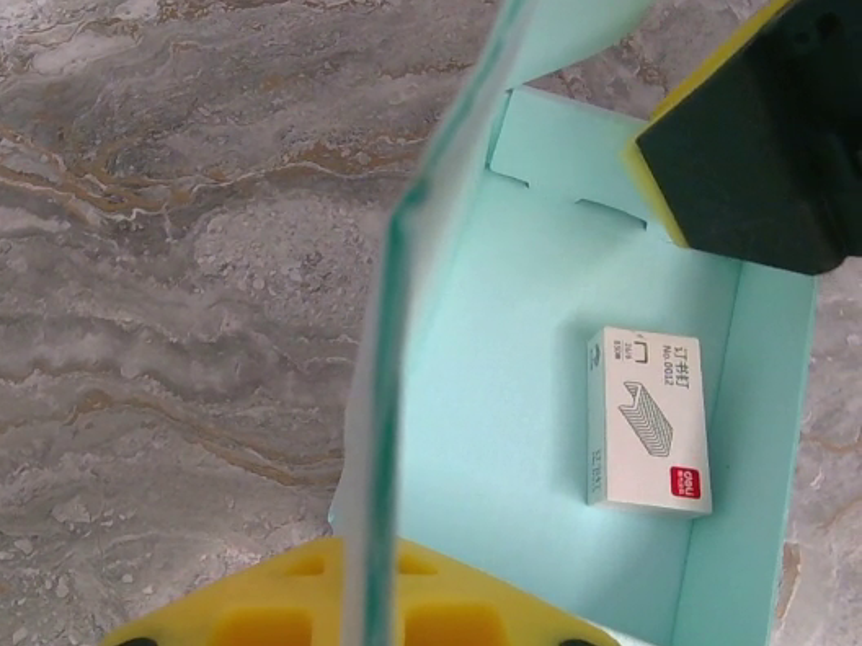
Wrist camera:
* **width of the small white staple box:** 3.4 cm
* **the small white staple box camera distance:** 19.3 cm
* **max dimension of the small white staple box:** 5.4 cm
